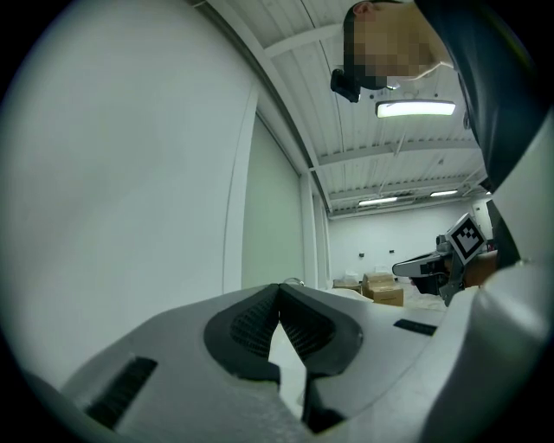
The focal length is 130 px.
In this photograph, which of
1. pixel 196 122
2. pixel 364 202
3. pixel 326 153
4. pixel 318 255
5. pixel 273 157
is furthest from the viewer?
pixel 364 202

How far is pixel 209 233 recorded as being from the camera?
0.39 m

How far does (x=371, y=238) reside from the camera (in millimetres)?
4258

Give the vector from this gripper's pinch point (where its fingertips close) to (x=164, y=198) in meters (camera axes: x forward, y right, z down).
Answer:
(0.162, -0.296, -0.108)

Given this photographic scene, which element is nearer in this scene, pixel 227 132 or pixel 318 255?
pixel 227 132

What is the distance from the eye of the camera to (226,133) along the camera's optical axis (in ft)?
1.64

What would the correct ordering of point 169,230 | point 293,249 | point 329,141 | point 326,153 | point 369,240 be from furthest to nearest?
point 369,240 → point 326,153 → point 329,141 → point 293,249 → point 169,230

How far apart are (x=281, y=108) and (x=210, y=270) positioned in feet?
5.82

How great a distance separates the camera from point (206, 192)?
0.40m

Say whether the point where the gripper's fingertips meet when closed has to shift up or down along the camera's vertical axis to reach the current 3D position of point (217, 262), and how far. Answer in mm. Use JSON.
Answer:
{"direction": "down", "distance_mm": 90}

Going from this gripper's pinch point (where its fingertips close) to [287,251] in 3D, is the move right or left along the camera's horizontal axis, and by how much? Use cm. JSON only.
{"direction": "right", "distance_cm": 11.6}

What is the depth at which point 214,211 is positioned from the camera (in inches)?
16.55

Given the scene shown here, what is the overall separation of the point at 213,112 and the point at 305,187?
205.9cm

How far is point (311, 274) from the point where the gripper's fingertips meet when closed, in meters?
2.08

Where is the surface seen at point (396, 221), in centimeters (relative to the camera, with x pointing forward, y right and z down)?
(388.4, 450.5, 8.5)

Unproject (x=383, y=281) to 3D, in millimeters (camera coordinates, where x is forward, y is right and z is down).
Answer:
(2099, 2184, 1277)

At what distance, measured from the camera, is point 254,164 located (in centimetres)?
102.2

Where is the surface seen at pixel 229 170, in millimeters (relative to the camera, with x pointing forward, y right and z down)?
(507, -195, -207)

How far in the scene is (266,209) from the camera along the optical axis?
3.647 ft

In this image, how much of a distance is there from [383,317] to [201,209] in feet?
1.46

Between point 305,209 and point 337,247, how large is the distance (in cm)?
343.0

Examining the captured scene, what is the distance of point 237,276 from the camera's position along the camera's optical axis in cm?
46.8

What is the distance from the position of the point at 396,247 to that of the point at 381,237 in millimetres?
693

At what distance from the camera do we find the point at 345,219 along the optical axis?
489.9cm

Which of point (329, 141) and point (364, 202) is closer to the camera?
point (329, 141)

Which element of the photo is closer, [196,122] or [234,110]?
[196,122]

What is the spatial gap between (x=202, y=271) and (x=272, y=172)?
46.82 inches
